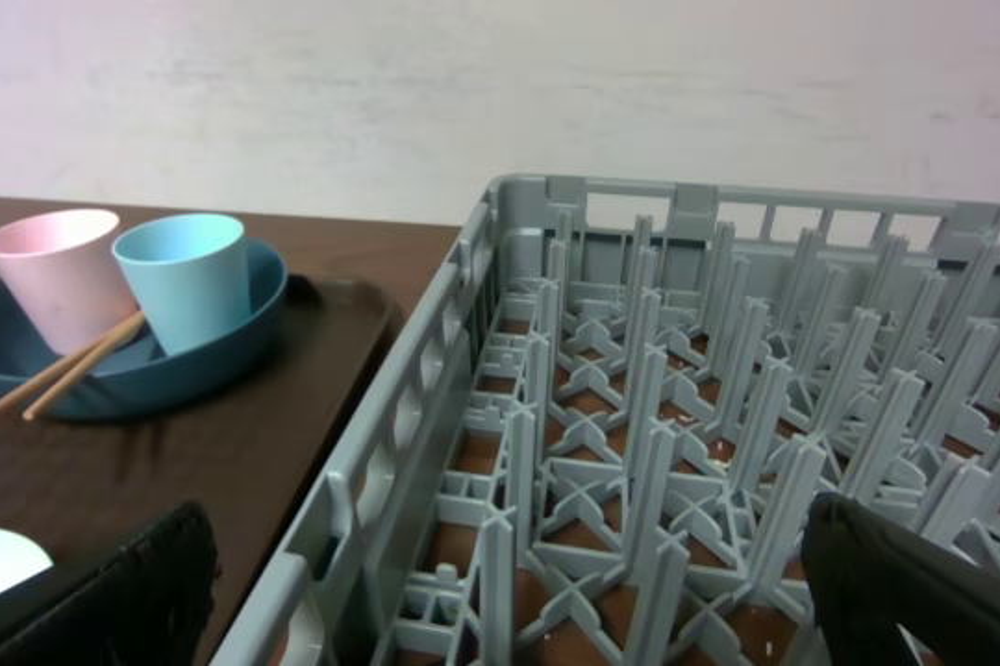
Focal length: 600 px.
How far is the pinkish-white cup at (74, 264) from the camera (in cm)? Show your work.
Real span ~ 7.2 cm
Edge pixels: (18, 303), (116, 236)
Span in the image = sqrt((116 - 18)**2 + (303 - 236)**2) = 119 px
Distance = focal length * real span / span in the image = 600 * 7.2 / 119 = 36.3 cm
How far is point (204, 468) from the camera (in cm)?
32.5
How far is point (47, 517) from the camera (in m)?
0.296
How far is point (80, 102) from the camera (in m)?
0.613
